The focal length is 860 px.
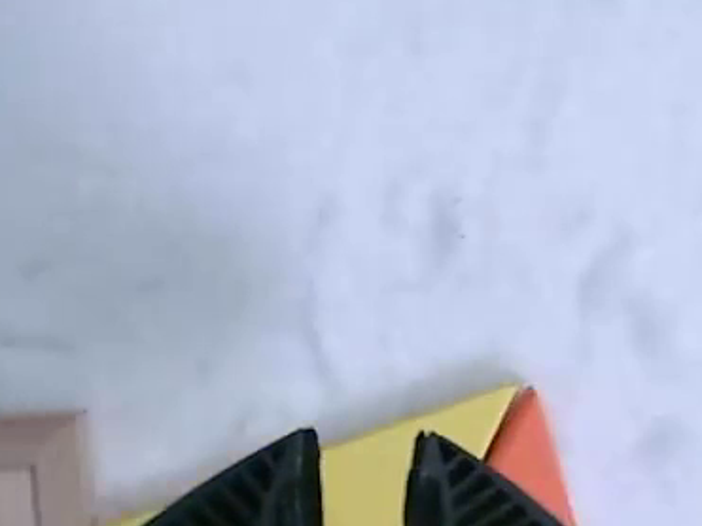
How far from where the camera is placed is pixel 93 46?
7.38 inches

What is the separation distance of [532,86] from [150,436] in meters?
0.11

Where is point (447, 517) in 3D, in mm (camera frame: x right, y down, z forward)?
(12, 33, 109)

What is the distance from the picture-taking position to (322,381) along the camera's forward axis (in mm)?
186

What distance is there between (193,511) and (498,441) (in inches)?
3.42

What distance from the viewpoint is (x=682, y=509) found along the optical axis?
0.18m

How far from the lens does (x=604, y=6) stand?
176 mm

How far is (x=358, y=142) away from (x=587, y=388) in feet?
0.23

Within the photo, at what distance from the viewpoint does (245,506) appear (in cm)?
11.2

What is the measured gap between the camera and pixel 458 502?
11.2cm

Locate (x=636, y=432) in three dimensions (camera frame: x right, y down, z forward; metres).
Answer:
(0.060, 0.035, 0.179)

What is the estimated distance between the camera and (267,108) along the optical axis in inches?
7.26

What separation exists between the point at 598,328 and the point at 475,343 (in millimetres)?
25

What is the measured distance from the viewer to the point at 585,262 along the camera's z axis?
17.9 cm

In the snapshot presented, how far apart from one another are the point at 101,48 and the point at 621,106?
0.11m

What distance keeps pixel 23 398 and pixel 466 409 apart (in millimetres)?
100

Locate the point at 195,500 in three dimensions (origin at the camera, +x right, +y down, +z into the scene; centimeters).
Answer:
(-2.0, 3.1, 11.0)

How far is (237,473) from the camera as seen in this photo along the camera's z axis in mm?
117
